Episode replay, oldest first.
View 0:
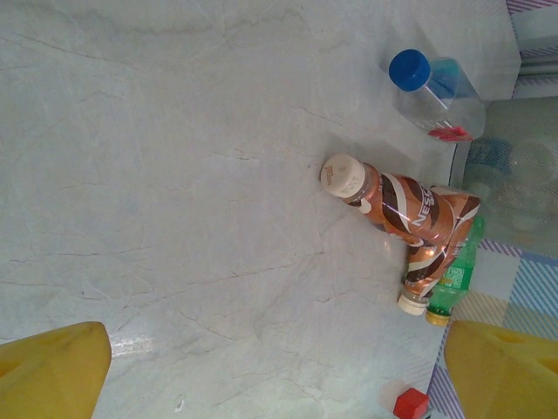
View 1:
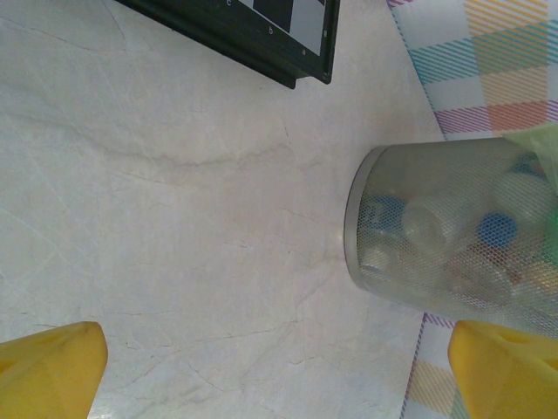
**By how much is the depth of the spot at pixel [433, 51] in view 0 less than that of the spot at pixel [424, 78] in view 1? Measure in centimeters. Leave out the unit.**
21.9

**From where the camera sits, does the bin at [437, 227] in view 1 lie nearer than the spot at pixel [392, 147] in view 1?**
Yes

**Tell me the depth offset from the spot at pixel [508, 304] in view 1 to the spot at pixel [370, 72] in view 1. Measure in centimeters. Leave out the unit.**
11.7

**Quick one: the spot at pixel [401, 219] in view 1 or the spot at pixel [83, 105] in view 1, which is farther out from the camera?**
spot at pixel [401, 219] in view 1

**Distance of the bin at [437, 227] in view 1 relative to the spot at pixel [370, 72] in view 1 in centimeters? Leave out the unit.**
21.7

